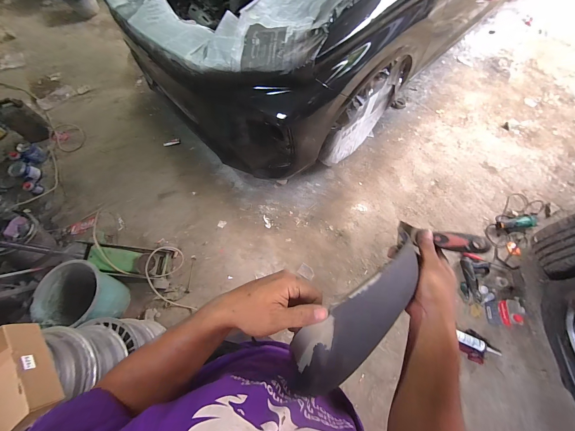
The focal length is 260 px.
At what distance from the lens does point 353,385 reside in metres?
1.316

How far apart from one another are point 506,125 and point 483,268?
1148 mm

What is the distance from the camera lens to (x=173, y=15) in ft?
3.750

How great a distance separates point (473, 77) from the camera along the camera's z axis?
207.3 centimetres

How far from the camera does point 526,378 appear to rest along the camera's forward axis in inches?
51.08

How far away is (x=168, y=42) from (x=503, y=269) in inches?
79.73

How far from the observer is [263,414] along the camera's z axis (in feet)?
0.889

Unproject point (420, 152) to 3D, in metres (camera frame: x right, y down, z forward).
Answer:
(0.933, -0.444, 1.812)

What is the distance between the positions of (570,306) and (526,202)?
0.823 m

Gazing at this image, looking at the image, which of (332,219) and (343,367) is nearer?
(343,367)

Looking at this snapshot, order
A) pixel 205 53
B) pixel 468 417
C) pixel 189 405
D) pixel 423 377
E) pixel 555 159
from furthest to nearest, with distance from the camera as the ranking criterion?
pixel 555 159
pixel 468 417
pixel 205 53
pixel 423 377
pixel 189 405

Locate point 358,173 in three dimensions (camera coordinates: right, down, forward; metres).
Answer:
(0.484, -0.285, 1.770)

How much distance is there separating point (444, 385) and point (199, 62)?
1187mm

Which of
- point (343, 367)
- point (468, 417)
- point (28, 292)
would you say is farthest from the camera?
point (28, 292)

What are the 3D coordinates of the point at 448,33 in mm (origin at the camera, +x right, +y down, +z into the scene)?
(1130, -1277, 1818)

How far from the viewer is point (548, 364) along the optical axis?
1312 millimetres

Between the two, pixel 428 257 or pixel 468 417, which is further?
pixel 468 417

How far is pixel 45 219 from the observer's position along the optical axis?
5.877 ft

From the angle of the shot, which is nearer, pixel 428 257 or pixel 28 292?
pixel 428 257

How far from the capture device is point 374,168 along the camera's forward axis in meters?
1.773

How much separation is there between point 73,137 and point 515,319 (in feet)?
9.636

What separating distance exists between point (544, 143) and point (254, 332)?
98.33 inches

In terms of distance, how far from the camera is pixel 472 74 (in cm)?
207.4
